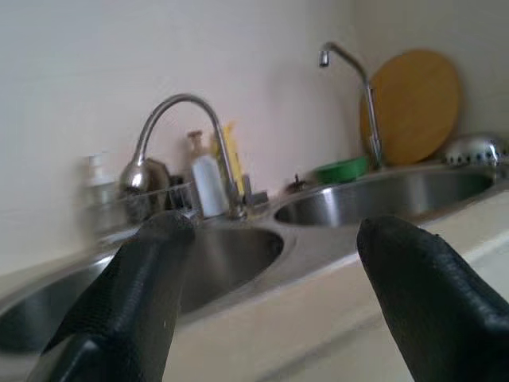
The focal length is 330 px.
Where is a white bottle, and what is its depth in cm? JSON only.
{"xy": [203, 165], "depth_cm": 67.9}
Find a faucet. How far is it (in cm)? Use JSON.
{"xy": [329, 47], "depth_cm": 71.8}
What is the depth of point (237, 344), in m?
0.202
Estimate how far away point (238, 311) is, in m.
0.239
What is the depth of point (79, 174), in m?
0.633
